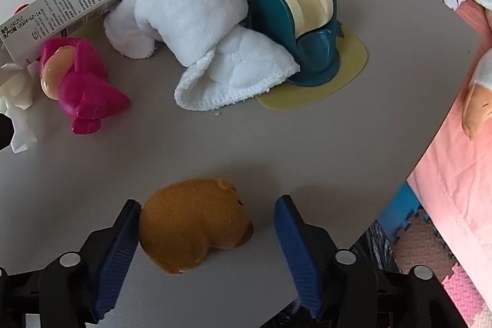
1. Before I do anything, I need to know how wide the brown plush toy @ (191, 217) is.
4.3 cm
